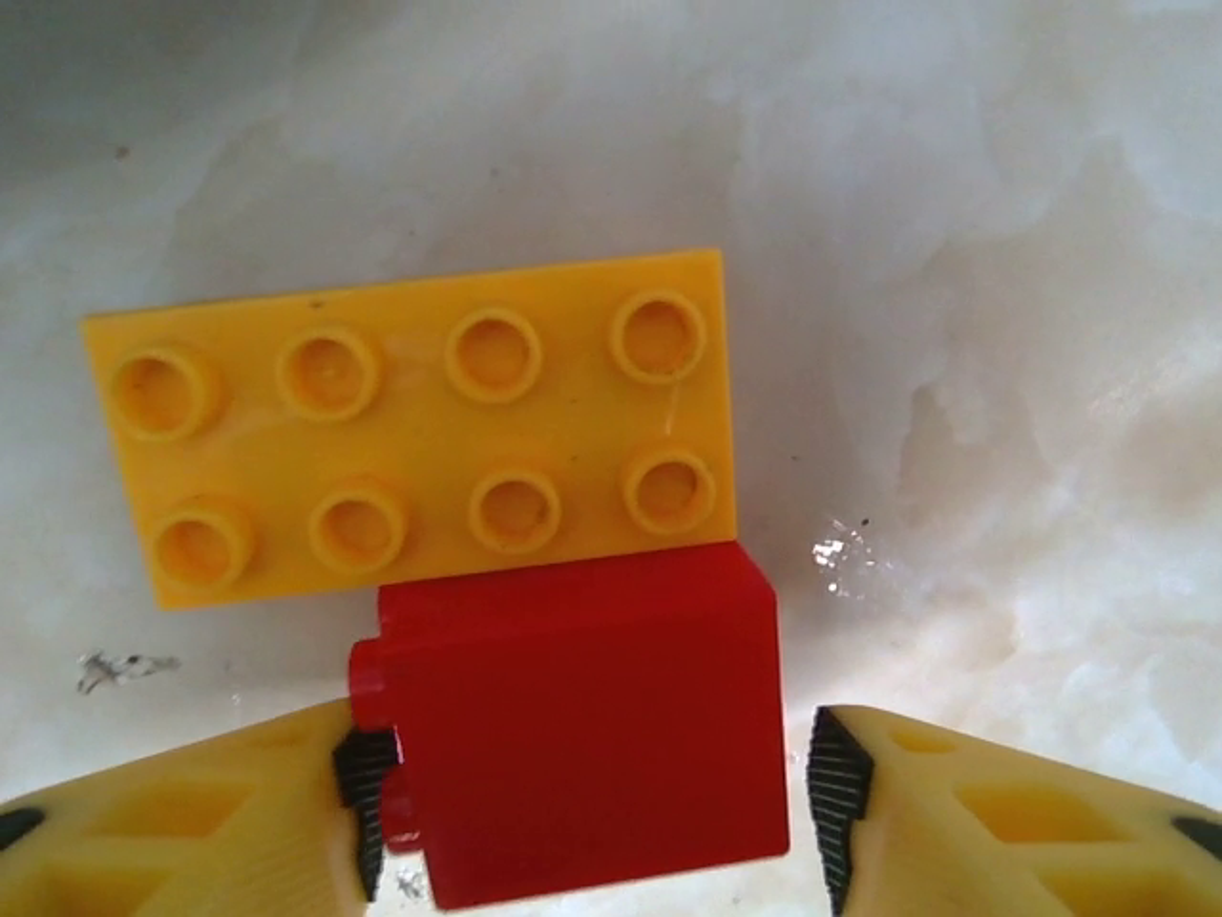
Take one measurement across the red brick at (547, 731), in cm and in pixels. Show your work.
True size ≈ 3.8 cm
Endpoints: (400, 751), (782, 701)
Size in pixels = √((782 - 400)² + (751 - 701)²) = 385 px
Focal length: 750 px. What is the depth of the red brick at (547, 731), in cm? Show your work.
Depth = focal length × true size / size in pixels = 750 × 3.8 / 385 = 7.4 cm
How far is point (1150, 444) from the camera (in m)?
0.105
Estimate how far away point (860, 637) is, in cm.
11.0
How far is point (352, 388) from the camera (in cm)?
7.4
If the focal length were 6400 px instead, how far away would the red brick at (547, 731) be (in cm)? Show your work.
Depth = focal length × true size / size in pixels = 6400 × 3.8 / 385 = 63.2 cm
